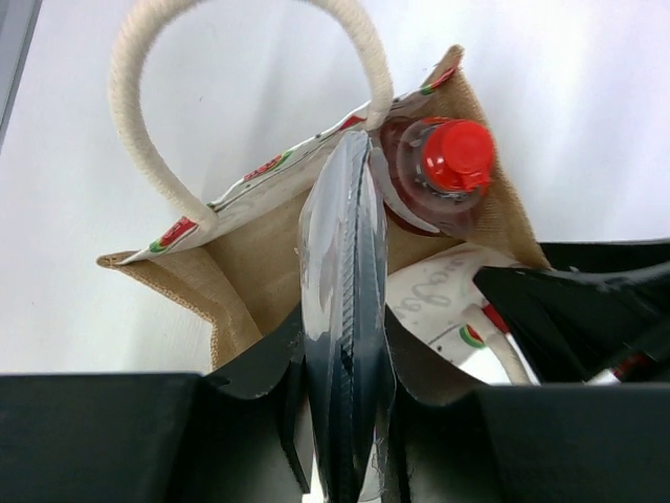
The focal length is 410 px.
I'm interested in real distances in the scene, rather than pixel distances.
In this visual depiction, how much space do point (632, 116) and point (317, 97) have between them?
286 mm

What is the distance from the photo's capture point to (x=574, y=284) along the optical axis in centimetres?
18.8

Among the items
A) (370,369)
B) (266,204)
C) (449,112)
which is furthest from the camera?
(266,204)

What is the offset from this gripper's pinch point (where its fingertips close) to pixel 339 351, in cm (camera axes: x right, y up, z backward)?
(-0.1, -0.1, 6.5)

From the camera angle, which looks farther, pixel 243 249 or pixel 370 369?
pixel 243 249

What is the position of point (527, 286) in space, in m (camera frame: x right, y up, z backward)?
(0.097, -0.018, -0.212)

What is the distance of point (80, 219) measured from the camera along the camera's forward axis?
360 mm

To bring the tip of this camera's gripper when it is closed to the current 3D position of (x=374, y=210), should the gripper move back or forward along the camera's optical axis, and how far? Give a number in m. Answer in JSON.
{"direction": "back", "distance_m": 0.060}

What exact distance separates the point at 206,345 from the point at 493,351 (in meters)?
0.249

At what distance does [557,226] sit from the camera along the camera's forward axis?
0.369 m

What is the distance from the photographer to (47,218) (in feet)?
1.181

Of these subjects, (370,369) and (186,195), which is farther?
(186,195)

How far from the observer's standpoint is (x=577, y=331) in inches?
7.60

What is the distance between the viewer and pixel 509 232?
0.229 metres

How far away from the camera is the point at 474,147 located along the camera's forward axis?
0.528 ft

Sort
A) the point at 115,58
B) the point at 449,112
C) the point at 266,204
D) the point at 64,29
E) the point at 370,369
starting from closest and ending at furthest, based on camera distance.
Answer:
1. the point at 370,369
2. the point at 115,58
3. the point at 449,112
4. the point at 266,204
5. the point at 64,29

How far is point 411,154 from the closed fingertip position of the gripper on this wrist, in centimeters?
8.6

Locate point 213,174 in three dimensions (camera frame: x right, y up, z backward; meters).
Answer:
(-0.113, 0.069, -0.362)

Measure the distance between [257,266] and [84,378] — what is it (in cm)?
33.1

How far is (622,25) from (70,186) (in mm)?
515

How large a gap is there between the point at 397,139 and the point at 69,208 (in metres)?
0.309

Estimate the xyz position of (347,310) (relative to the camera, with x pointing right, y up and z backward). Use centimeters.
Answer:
(0.1, -1.2, -8.5)

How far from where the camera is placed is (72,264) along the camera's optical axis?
0.361m

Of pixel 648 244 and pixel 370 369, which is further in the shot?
pixel 648 244

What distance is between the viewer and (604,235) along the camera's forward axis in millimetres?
370

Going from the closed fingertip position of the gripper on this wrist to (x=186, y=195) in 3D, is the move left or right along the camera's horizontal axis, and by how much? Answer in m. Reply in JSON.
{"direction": "left", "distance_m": 0.070}

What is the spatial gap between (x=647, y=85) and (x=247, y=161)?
368 mm
